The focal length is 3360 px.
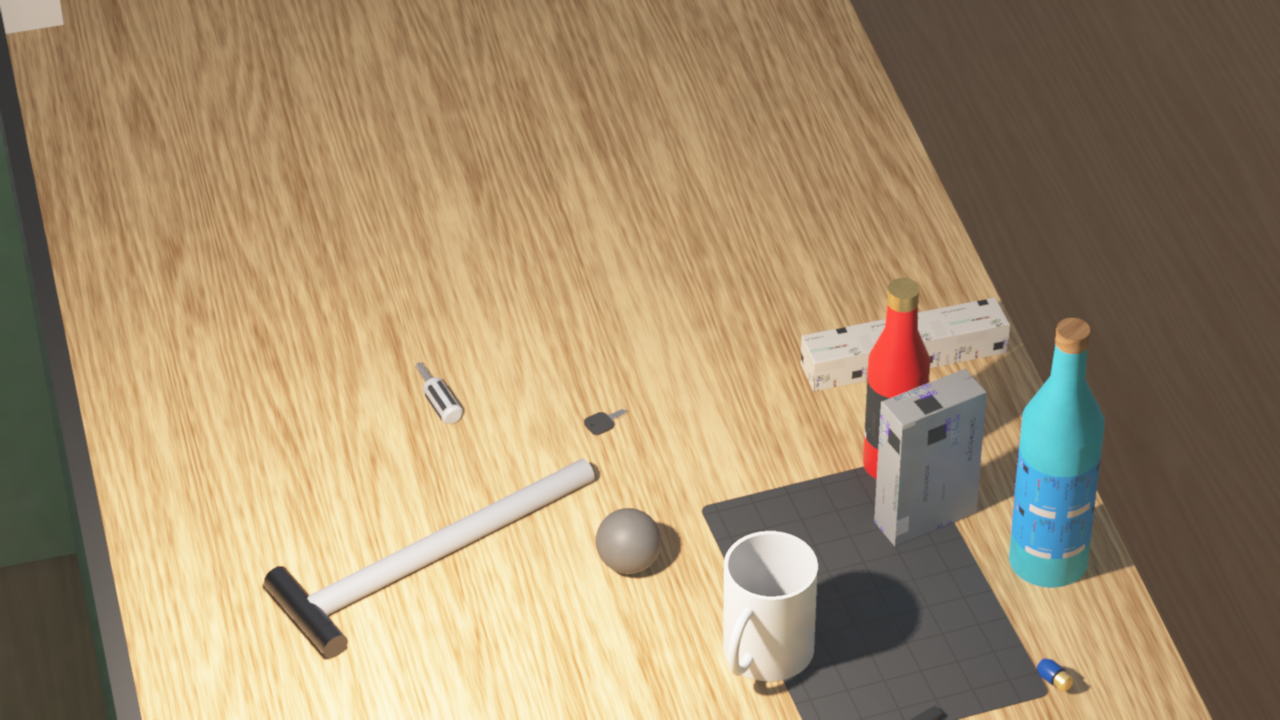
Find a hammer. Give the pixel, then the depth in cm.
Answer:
[411, 558], 320.7 cm

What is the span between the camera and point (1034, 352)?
4.699 meters

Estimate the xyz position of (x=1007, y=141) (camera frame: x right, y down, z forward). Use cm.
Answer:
(55.1, -32.8, 503.7)

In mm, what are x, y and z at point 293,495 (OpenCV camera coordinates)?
(-341, 133, 3302)

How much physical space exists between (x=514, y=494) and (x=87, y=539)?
0.480 m

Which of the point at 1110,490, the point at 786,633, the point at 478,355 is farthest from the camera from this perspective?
the point at 1110,490

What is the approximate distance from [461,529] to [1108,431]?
1.577 m

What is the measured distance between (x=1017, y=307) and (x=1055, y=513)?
5.429 feet

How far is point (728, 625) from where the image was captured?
3102mm

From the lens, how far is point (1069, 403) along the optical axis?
10.041 feet

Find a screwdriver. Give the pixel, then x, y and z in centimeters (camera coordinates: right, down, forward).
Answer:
(440, 396), at (-20.0, 3.7, 336.9)

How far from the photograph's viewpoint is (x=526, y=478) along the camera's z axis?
3.316 m

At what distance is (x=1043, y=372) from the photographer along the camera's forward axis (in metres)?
4.669

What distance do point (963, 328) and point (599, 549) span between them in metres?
0.475

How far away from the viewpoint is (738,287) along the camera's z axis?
11.545 feet

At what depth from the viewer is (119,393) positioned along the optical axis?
340.9 cm

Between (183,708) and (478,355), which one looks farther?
(478,355)

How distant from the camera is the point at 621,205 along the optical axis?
3616mm

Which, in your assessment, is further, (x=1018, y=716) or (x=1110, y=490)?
(x=1110, y=490)
